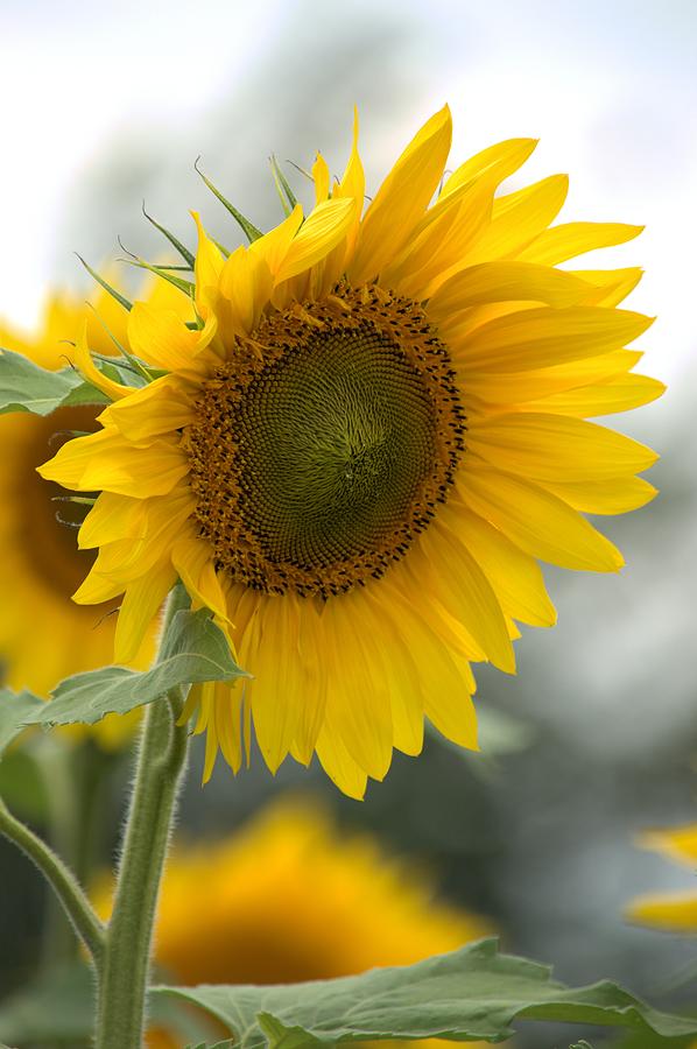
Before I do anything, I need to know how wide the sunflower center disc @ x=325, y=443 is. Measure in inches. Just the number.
4.3
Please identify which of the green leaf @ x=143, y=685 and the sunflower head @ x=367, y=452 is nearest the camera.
green leaf
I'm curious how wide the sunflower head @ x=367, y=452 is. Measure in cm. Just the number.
22.7
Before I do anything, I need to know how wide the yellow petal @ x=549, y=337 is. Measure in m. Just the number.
0.018
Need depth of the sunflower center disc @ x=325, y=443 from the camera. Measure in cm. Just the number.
78.6
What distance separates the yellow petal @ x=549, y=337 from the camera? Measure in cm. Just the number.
77.1
